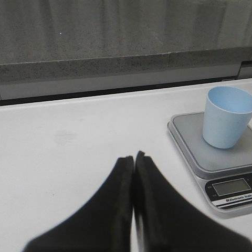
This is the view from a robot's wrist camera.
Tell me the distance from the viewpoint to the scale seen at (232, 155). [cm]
It's roughly 41.4 cm from the lens.
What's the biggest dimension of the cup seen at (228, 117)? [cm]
I'd guess 10.1 cm.
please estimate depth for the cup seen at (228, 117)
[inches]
14.7 in, roughly.
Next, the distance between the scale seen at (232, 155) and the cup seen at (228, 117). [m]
Around 0.077 m.
